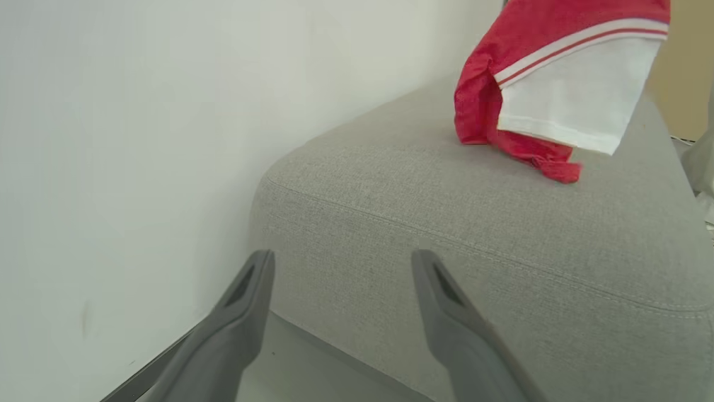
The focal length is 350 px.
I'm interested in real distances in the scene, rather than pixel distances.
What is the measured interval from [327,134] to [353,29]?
0.900ft

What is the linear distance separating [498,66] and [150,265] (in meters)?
0.51

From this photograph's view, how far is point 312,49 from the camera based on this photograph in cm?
61.4

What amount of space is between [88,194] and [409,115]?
0.45 metres

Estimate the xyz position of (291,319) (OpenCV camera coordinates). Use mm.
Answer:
(-92, 168, 485)

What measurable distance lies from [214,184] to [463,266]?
0.39 meters

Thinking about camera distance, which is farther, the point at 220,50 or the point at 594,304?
the point at 220,50

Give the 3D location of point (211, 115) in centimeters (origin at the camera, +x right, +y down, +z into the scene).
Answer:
(-20.6, -12.0, 48.9)

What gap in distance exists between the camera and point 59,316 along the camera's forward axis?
0.39 meters

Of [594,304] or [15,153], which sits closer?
[594,304]

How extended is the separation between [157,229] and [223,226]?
11.3 centimetres

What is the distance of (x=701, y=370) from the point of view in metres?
0.26

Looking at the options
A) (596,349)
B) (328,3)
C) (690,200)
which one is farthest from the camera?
(328,3)

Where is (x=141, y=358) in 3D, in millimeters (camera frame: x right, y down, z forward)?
(-326, 239, 505)

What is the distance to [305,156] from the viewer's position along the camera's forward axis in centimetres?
46.9

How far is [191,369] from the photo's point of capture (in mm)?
62

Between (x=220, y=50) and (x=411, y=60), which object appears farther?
(x=411, y=60)

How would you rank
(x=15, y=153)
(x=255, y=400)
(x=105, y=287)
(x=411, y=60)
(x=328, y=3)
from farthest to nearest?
(x=411, y=60), (x=328, y=3), (x=255, y=400), (x=105, y=287), (x=15, y=153)

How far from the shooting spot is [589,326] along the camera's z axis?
0.28 meters

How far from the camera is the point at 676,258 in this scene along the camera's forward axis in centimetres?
28.6

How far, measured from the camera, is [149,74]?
15.82 inches

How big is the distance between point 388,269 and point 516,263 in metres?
0.12

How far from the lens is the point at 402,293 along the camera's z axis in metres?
0.36
